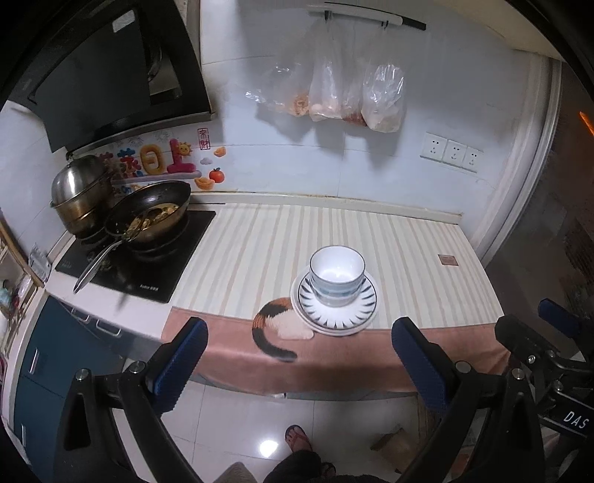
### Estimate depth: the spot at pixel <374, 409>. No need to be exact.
92 centimeters

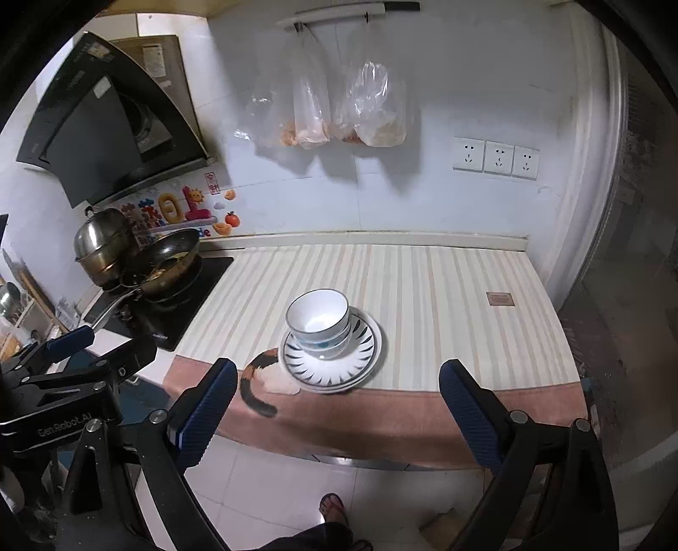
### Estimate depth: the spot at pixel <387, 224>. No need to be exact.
76 centimeters

